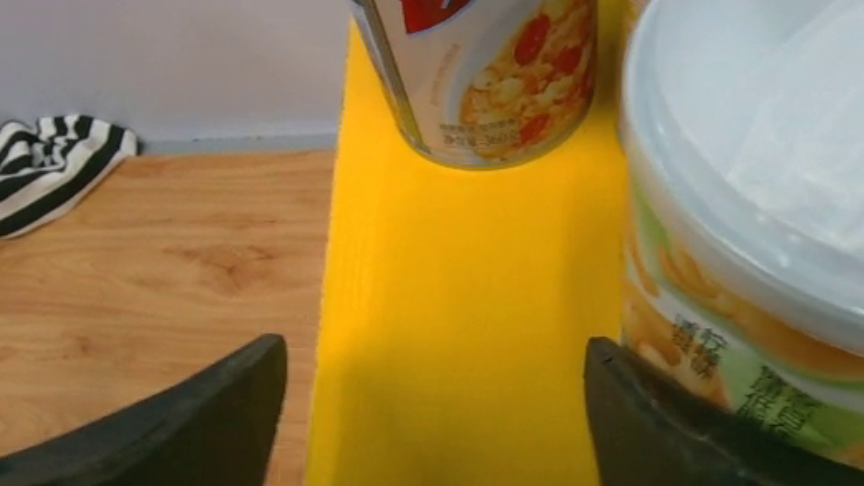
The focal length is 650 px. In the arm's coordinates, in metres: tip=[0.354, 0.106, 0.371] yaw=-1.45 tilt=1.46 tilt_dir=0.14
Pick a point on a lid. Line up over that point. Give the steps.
Lid: at (810, 92)
Going straight down, the gripper lands at: (444, 375)
Offset right in the picture ≈ 0.062 m
Offset up in the picture ≈ -0.011 m (as if seen from straight overhead; perspective puts the point's pixel above the landing spot)
Picture right, in the arm's axes = (cos(yaw), sin(yaw)) = (cos(-1.45), sin(-1.45)) = (0.121, -0.993)
Picture up, in the arm's axes = (-sin(yaw), cos(yaw)) = (0.993, 0.121)
Move = offset right × picture right + offset up × picture up = 0.062 × (0.121, -0.993) + (-0.011) × (0.993, 0.121) = (-0.003, -0.063) m
New position = tip + move = (0.354, 0.106) + (-0.003, -0.063) = (0.351, 0.043) m
Distance to move = √((-0.003)² + (-0.063)²) = 0.063 m
Lined up before the move (within 0.02 m)? 0.063 ≥ 0.02, so no
